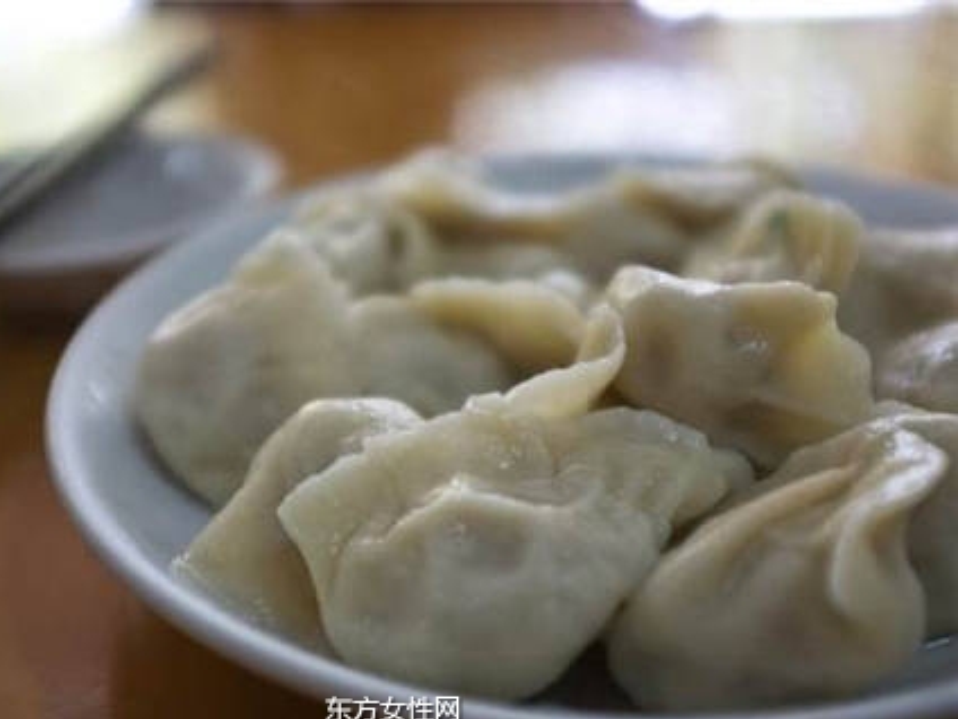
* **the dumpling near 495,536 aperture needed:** 0.045 m
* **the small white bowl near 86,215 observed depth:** 0.508 m
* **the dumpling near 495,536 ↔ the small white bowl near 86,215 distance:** 0.217 m
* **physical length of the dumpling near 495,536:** 0.070 m
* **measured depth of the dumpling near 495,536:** 0.323 m
